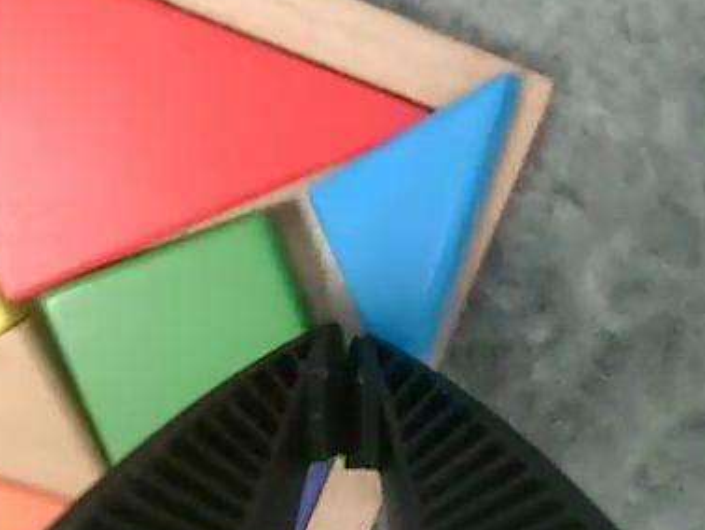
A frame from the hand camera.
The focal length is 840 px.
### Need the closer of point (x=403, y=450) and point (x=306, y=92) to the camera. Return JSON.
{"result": "point (x=403, y=450)"}

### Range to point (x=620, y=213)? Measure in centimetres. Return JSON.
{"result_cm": 13.5}

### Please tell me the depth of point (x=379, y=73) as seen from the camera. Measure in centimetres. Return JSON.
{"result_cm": 12.1}

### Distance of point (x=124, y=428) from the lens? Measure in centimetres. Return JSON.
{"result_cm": 13.4}

